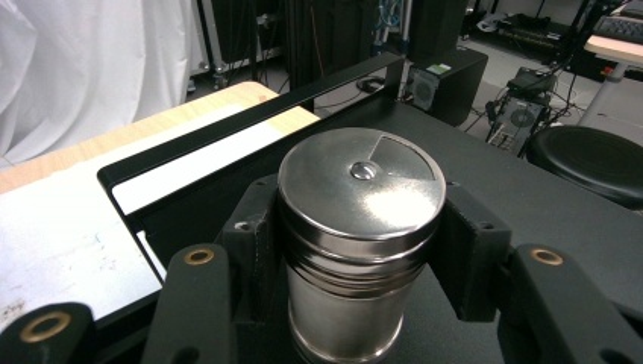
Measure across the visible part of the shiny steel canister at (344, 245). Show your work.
True span ≈ 3.1 cm
Edges: (285, 245), (426, 245)
Apparent span = 426 - 285 = 141 px
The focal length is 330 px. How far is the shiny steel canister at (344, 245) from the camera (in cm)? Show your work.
Distance from the camera = focal length · true span / apparent span = 330 · 3.1 / 141 = 7.3 cm
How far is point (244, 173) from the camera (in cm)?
19.6
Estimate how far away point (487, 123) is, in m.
1.723
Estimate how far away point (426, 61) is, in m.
1.462
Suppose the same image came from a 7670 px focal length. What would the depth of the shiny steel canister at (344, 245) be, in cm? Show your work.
Distance from the camera = focal length · true span / apparent span = 7670 · 3.1 / 141 = 168.6 cm
